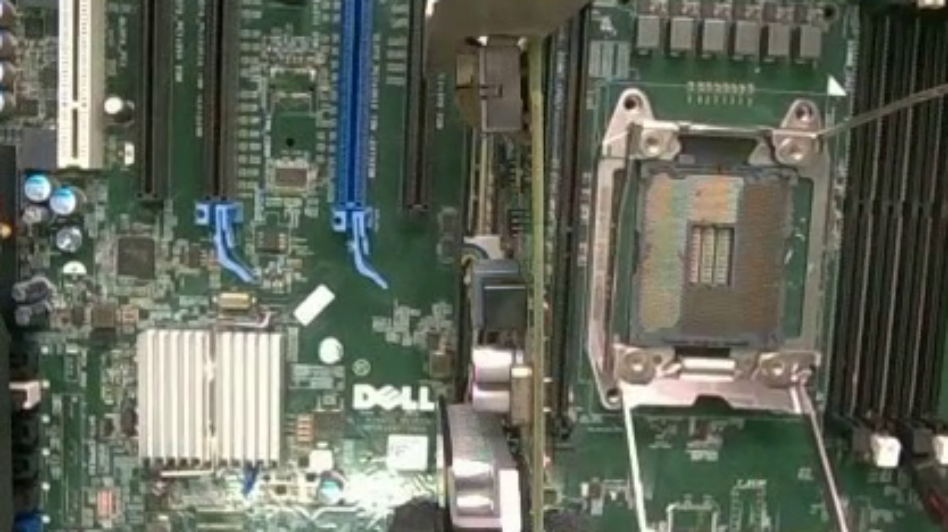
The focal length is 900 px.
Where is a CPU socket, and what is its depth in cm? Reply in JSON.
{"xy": [708, 253], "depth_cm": 29.0}
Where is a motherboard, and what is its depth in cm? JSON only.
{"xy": [303, 233], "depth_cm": 28.3}
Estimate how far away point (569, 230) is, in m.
0.285
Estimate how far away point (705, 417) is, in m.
0.298
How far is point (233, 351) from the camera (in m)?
0.281
